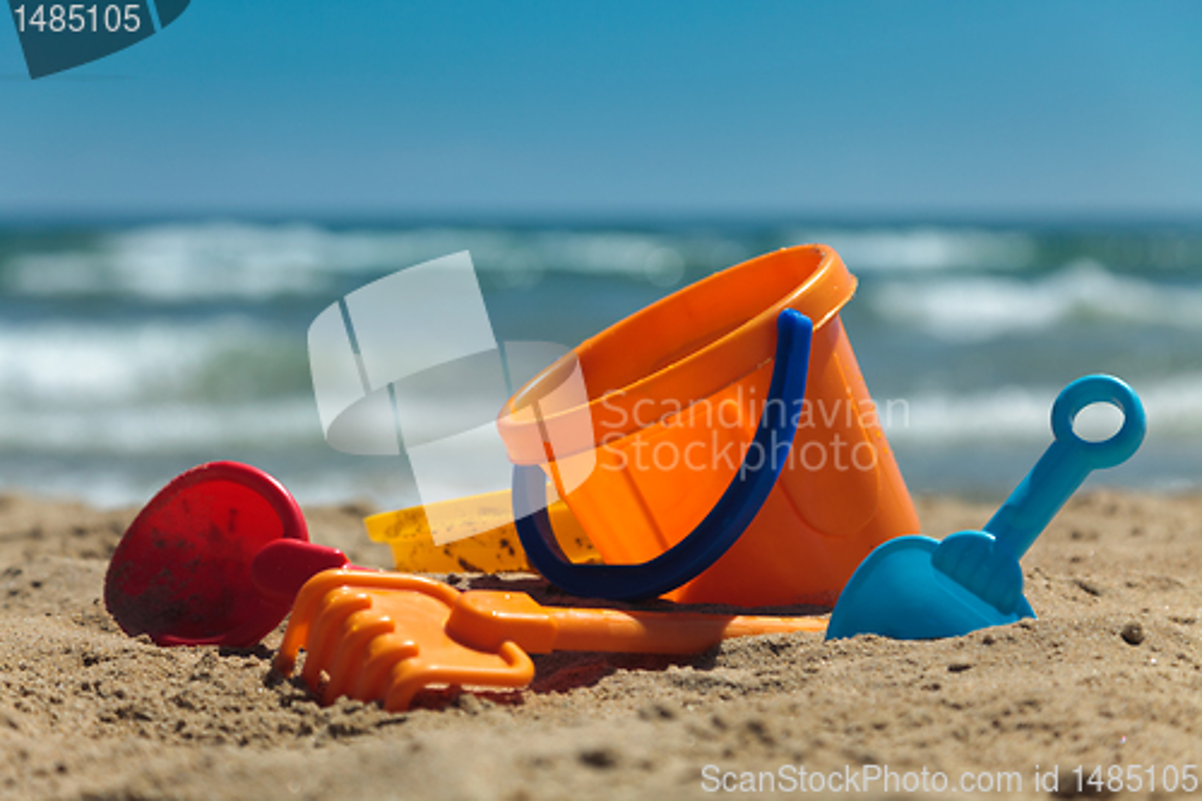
How far off is the orange bucket seen at column 710, row 429 from the blue plastic shovel seen at column 994, row 552?
The vector from the blue plastic shovel seen at column 994, row 552 to the orange bucket seen at column 710, row 429 has a length of 138 millimeters.
Need the closer of the orange bucket and the plastic beach toy seen at column 467, row 633 to the camera.
In the comparison between the orange bucket and the plastic beach toy seen at column 467, row 633, the closer to the camera is the plastic beach toy.
Report the depth value at the blue plastic shovel seen at column 994, row 552.
Along the camera's viewing axis, the blue plastic shovel seen at column 994, row 552 is 581 millimeters out.
